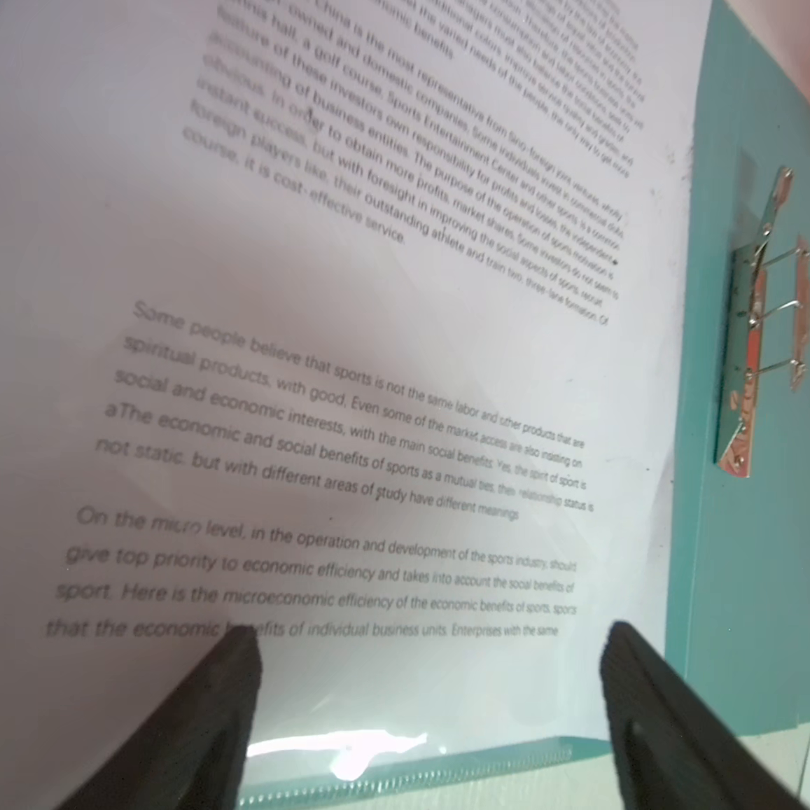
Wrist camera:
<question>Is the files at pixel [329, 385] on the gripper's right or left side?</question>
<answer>Left</answer>
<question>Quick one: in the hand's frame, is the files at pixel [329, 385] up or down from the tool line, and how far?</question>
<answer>3.7 cm up</answer>
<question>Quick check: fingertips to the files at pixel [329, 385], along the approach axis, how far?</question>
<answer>4.3 cm</answer>
